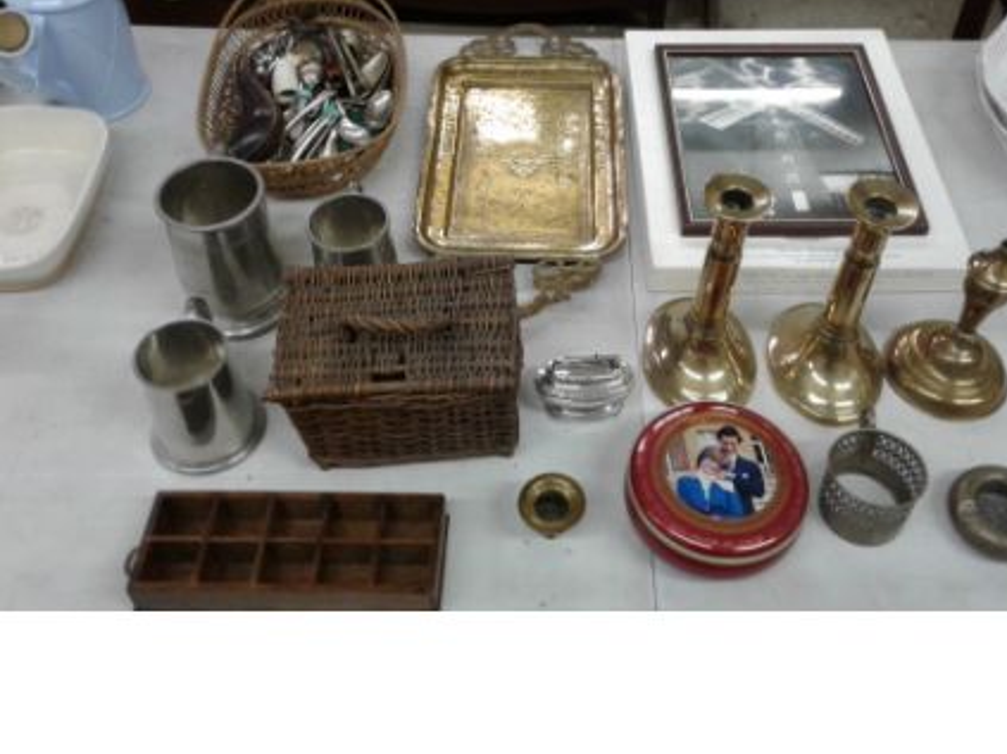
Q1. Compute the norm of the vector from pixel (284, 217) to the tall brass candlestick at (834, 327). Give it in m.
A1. 0.6m

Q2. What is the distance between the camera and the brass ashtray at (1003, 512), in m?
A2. 1.4m

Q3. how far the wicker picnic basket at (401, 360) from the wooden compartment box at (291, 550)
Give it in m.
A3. 0.2m

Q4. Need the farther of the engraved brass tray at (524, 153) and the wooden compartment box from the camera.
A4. the engraved brass tray

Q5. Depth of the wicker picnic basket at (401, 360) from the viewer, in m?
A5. 1.3m

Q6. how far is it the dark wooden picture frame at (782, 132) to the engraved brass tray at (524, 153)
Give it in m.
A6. 0.3m

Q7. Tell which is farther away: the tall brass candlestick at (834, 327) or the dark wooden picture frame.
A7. the dark wooden picture frame

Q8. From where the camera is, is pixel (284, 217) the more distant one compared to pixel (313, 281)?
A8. yes

